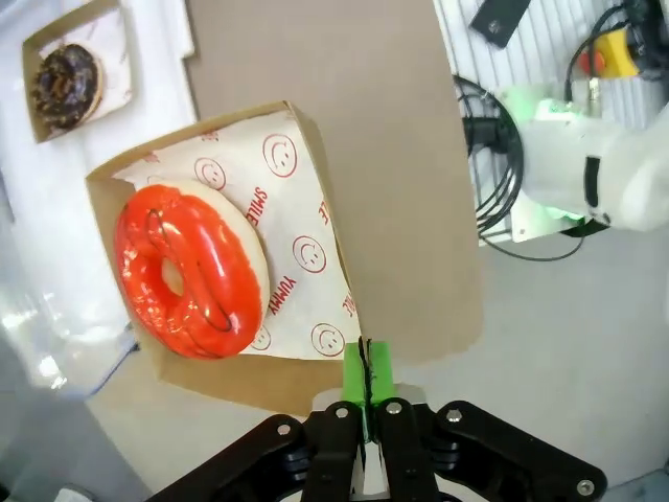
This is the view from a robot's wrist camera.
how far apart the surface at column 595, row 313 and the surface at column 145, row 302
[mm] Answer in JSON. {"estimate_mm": 1303}
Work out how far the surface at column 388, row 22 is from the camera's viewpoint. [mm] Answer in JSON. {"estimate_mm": 328}
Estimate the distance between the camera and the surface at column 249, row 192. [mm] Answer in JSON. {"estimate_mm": 165}
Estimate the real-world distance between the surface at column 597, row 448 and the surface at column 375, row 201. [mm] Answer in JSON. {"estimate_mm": 1983}
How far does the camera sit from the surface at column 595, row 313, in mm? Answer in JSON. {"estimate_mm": 1038}
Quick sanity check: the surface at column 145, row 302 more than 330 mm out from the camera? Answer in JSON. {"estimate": false}
